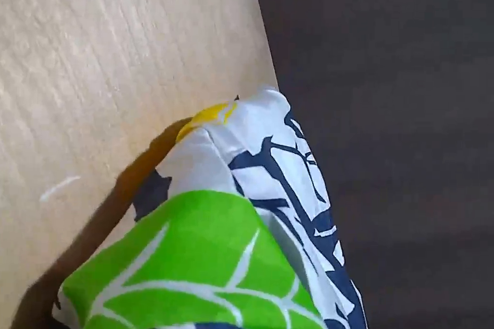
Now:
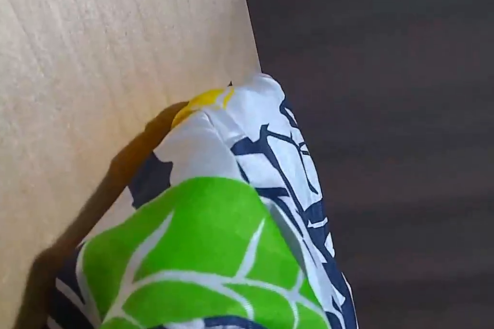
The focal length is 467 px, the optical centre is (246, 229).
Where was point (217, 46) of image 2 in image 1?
[245, 88]
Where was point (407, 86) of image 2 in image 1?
[423, 122]
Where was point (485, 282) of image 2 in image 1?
out of view
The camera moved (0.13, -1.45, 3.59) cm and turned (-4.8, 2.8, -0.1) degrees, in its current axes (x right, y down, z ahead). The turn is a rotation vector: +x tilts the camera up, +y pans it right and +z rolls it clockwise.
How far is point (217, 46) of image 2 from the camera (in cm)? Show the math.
In image 1: (245, 88)
Lens distortion: small
With the camera's turn undone = (245, 88) rotated by (4.8, -2.8, 0.1) degrees = (222, 44)
Shift in x = 222 - 217 = 5 px, too small to triangulate
Estimated depth ≈ 27.9 cm
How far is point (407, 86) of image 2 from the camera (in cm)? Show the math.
In image 1: (423, 122)
Lens distortion: small
With the camera's turn undone = (423, 122) rotated by (4.8, -2.8, 0.1) degrees = (401, 82)
Shift in x = 401 - 407 = -6 px, too small to triangulate
Estimated depth ≈ 82.9 cm
